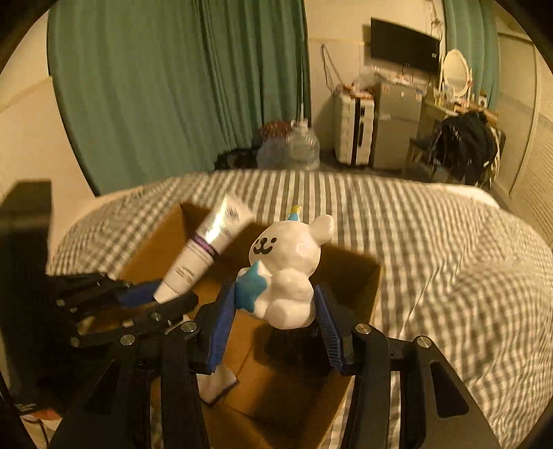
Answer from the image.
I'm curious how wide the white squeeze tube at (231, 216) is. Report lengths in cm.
Approximately 2.7 centimeters.
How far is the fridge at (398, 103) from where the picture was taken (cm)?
Roughly 122.5 centimeters from the viewpoint.
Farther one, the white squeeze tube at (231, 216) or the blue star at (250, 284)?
The white squeeze tube is the more distant one.
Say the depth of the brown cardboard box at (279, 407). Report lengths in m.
Approximately 0.160 meters.
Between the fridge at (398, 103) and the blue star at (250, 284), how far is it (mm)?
Best guess: 1785 millimeters.
